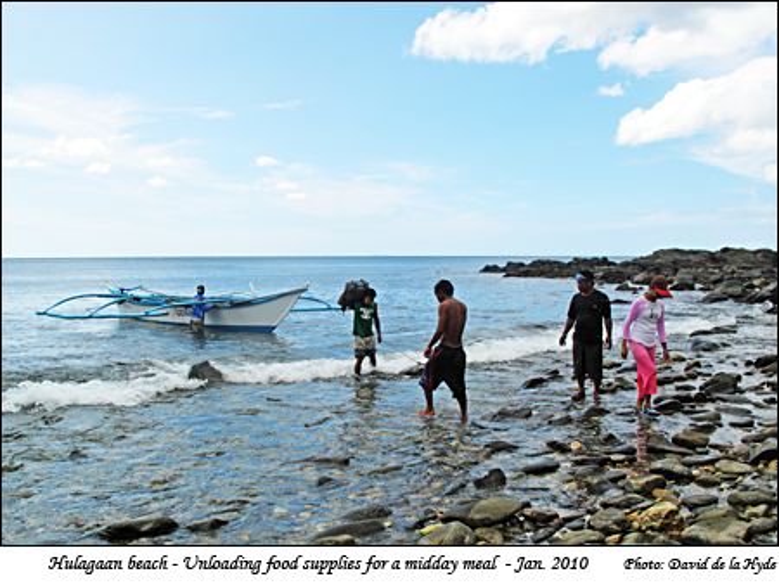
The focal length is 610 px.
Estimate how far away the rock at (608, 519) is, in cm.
544.9
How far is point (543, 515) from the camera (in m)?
5.723
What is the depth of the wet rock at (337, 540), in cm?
527.0
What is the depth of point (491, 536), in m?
5.344
